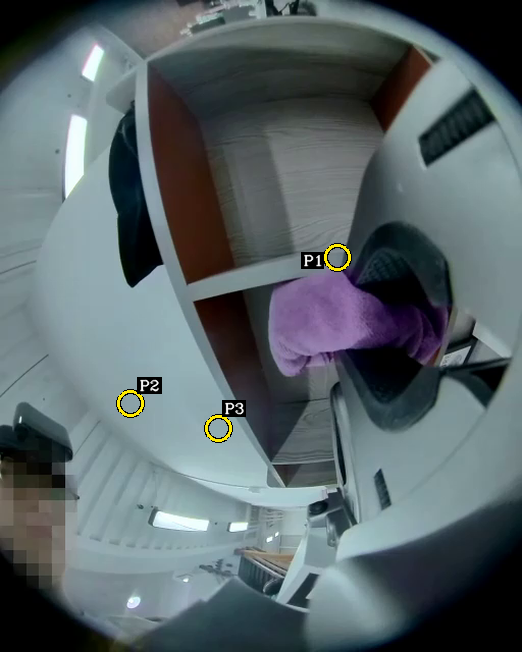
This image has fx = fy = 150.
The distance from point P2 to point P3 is 0.374 m.
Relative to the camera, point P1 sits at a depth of 0.077 m.
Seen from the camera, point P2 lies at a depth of 0.452 m.
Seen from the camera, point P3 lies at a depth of 0.422 m.
